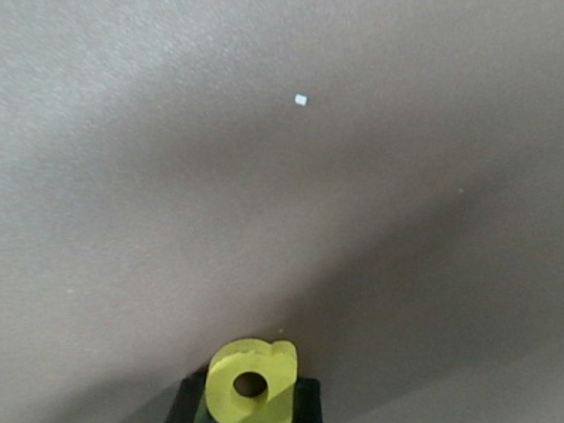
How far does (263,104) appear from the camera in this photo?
146 millimetres

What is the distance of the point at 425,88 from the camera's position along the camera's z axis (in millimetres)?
148

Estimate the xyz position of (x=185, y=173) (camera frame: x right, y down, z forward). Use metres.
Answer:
(-0.026, -0.010, 0.149)

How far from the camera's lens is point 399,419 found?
0.548 feet

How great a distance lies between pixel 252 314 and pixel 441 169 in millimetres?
67

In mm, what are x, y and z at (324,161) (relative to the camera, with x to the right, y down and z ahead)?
(12, -14, 150)

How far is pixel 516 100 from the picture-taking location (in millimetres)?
150

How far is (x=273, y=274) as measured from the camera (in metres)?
0.15

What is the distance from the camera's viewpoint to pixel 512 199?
156 mm

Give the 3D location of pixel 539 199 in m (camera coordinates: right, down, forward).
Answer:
(0.073, -0.003, 0.156)

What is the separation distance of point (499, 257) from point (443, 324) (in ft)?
0.08

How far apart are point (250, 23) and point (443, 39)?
0.05m

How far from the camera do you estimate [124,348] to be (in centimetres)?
15.7

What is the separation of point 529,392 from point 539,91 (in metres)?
0.09

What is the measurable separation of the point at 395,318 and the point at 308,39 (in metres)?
0.08

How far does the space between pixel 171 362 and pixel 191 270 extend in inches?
1.11

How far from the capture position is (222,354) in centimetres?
15.5

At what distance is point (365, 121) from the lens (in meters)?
0.15
